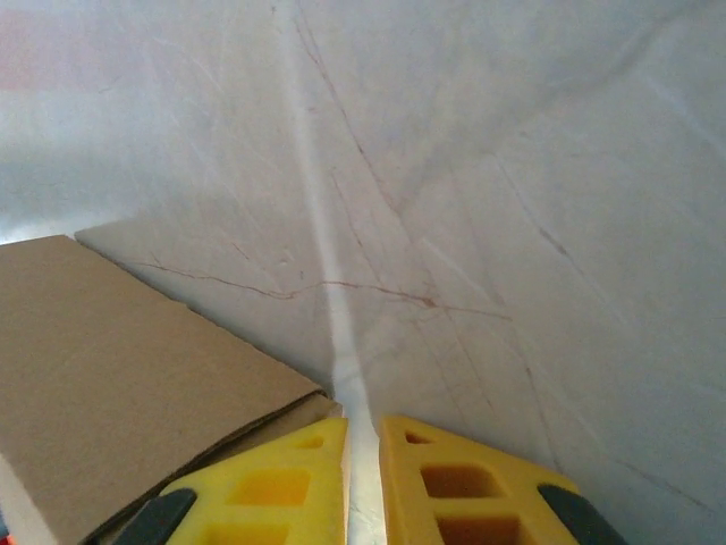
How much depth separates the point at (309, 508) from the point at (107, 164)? 8.4 cm
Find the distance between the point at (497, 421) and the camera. 7.5 cm
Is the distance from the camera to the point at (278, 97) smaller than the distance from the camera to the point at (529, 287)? No
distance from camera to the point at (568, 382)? 6.5 cm
